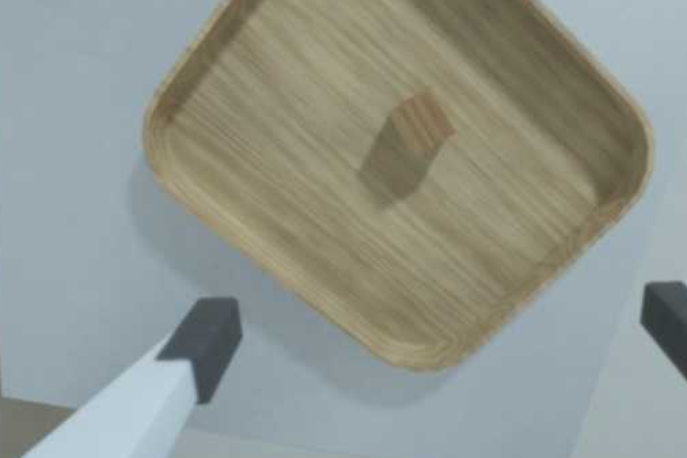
The axial distance from the jaws to the tray at x=331, y=152 is 18.1 cm.
The side of the gripper that the point at x=167, y=101 is on is the left.
The arm's lateral step to align the jaws with the tray at x=331, y=152 is 4.4 cm to the left.
The cube at x=422, y=121 is located 15.7 cm from the end effector's fingertips.
Looking through the wrist camera, the vertical separation between the gripper's forward line and the point at x=94, y=48 is 4.5 cm up.
Looking through the wrist camera, the vertical separation between the gripper's forward line and the point at x=167, y=101 is 2.1 cm up.
Measured sideways from the fingers, the position of the point at x=94, y=48 is 16.1 cm to the left.
